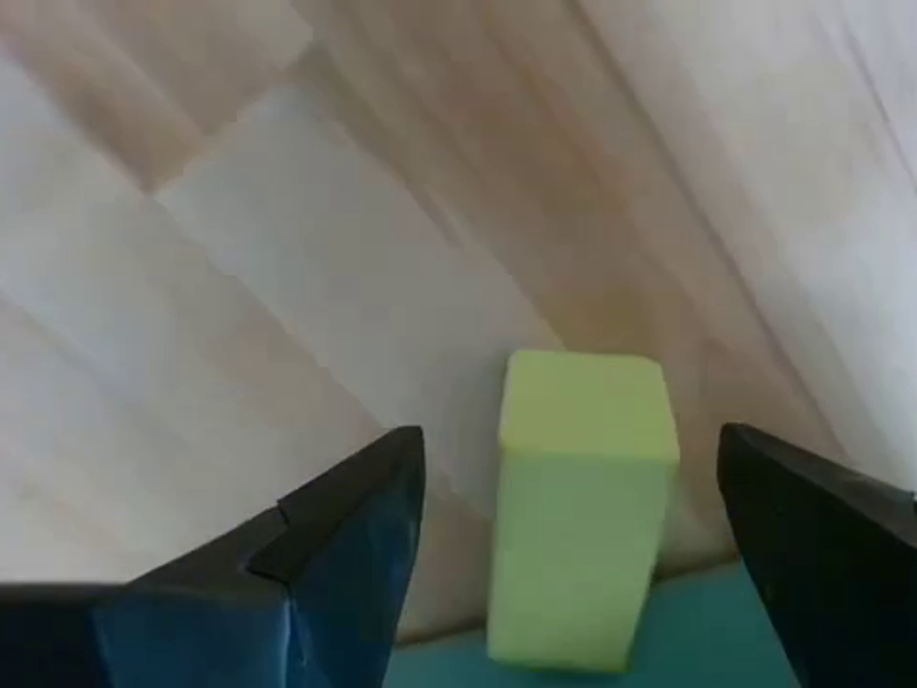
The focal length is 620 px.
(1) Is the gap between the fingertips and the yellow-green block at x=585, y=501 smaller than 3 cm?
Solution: yes
